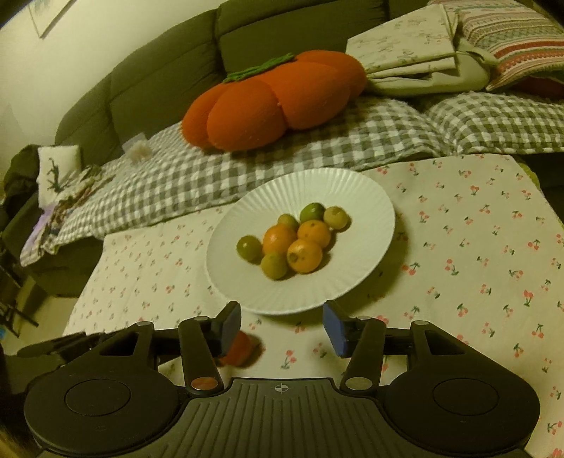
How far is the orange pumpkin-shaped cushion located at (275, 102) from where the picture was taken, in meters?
0.341 meters

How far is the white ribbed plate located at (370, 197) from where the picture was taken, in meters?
0.275 meters

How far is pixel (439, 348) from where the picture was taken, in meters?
0.071 meters

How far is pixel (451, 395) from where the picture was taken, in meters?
0.046 meters

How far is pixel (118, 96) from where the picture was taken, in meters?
0.842 meters

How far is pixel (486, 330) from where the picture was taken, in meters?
0.164 meters

